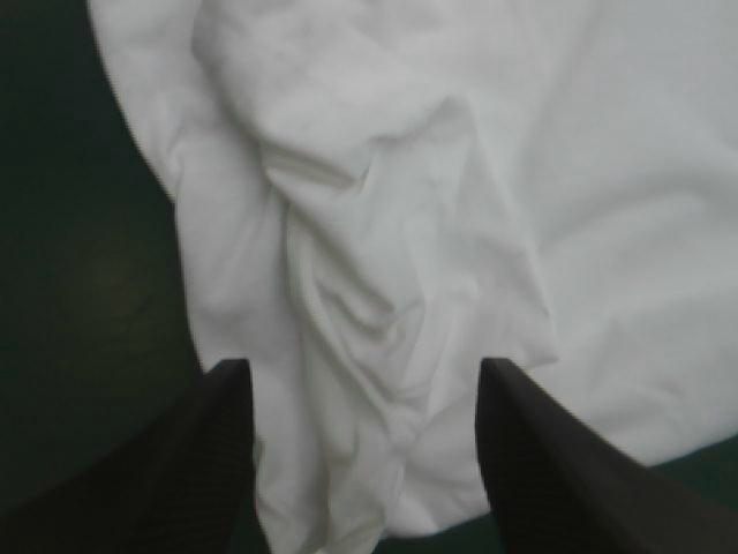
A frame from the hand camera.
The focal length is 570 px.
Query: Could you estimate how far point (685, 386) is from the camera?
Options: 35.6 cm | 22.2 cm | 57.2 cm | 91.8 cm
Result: 22.2 cm
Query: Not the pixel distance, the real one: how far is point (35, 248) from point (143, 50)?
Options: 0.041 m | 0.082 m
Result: 0.082 m
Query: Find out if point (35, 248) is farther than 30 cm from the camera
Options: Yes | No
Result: No
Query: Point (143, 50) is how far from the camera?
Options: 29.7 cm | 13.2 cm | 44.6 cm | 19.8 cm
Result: 19.8 cm
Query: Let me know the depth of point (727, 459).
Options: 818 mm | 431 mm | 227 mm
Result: 227 mm
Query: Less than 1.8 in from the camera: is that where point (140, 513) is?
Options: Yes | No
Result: No
